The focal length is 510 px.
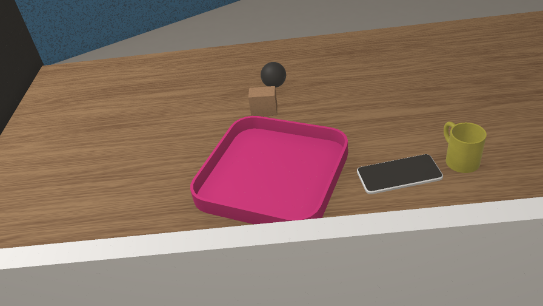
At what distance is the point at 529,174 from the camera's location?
39.40 inches

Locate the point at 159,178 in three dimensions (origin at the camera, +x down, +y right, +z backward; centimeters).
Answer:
(5.5, -24.5, -110.6)

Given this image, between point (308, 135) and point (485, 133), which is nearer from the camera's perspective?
point (485, 133)

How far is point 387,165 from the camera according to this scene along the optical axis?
1.050 m

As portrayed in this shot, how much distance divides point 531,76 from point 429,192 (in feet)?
1.634

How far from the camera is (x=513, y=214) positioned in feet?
1.182

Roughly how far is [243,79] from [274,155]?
0.340 metres

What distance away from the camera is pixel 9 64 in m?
1.370

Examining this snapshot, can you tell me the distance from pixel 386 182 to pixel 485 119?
1.025 ft

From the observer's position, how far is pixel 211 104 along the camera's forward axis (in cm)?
130.3

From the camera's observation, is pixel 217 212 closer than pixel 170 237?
No

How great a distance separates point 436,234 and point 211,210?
26.89 inches

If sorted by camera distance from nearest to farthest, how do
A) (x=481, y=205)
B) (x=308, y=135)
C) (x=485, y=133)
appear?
(x=481, y=205), (x=485, y=133), (x=308, y=135)

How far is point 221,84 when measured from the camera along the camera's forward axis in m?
1.371

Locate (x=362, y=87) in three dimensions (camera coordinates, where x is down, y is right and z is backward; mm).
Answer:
(-167, 231, -1291)

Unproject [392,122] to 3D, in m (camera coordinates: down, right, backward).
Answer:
(-0.071, 0.279, -1.170)

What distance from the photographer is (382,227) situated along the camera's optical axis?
1.192 ft

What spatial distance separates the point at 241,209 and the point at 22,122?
0.722m

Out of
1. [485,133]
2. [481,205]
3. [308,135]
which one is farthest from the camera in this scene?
[308,135]

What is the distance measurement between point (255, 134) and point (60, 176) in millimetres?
451

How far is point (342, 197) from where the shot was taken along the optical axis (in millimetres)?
1006

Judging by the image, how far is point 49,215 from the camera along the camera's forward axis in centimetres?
105.2
